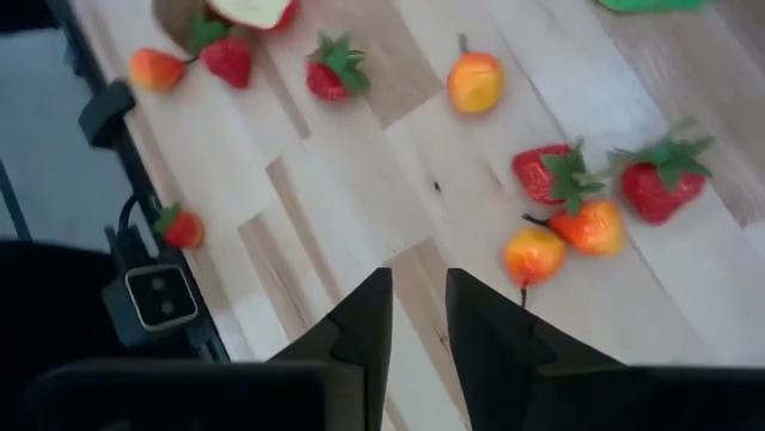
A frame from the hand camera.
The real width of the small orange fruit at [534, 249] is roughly 1.2 inches.
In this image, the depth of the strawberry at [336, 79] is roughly 9.2 inches.
